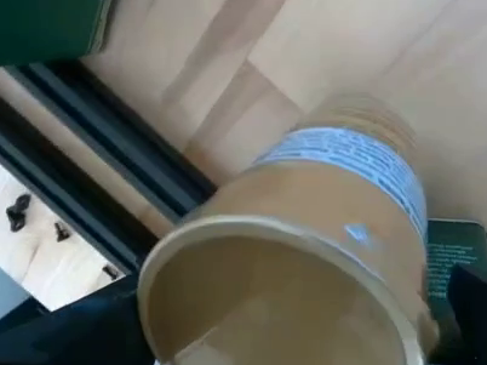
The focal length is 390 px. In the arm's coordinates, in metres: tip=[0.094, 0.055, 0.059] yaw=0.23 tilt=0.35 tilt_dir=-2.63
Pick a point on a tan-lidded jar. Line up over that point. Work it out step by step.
Tan-lidded jar: at (290, 328)
Spot straight below the gripper: (346, 182)
Gap right in the picture ≈ 0.002 m
Gap up in the picture ≈ 0.001 m
Picture right, in the arm's axes = (cos(yaw), sin(yaw)) = (cos(0.23), sin(0.23)) = (0.974, 0.228)
Picture up, in the arm's axes = (-sin(yaw), cos(yaw)) = (-0.228, 0.974)
Move = gap right * picture right + gap up * picture up = 0.002 * (0.974, 0.228) + 0.001 * (-0.228, 0.974) = (0.002, 0.001) m
Goal = tip + move = (0.094, 0.055) + (0.002, 0.001) = (0.096, 0.056) m
Distance to move = sqrt(0.002^2 + 0.001^2) = 0.002 m
Already lined up (within 0.02 m)? 0.002 < 0.02, so yes
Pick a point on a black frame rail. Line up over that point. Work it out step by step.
Black frame rail: at (7, 136)
Spot straight below the gripper: (346, 182)
Gap right in the picture ≈ -0.185 m
Gap up in the picture ≈ 0.012 m
Picture right, in the arm's axes = (cos(yaw), sin(yaw)) = (cos(0.23), sin(0.23)) = (0.974, 0.228)
Picture up, in the arm's axes = (-sin(yaw), cos(yaw)) = (-0.228, 0.974)
Move = gap right * picture right + gap up * picture up = -0.185 * (0.974, 0.228) + 0.012 * (-0.228, 0.974) = (-0.183, -0.030) m
Goal = tip + move = (0.094, 0.055) + (-0.183, -0.030) = (-0.089, 0.025) m
Distance to move = sqrt((-0.183)^2 + (-0.030)^2) = 0.185 m
Already lined up (within 0.02 m)? 0.185 >= 0.02, so no
